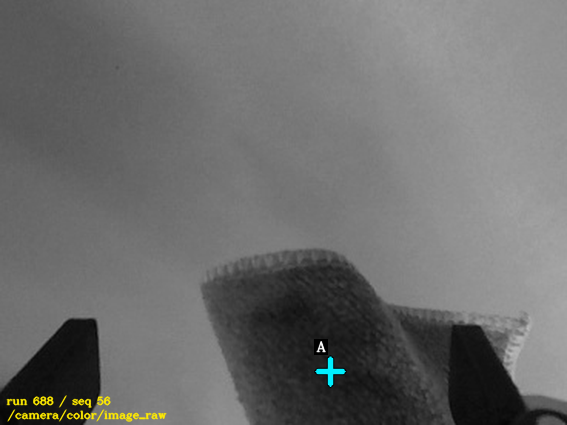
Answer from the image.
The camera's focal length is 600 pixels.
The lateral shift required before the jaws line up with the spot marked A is 1.5 centimeters right.
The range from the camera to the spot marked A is 17.5 centimeters.
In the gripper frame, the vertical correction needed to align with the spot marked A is 0.9 centimeters down.
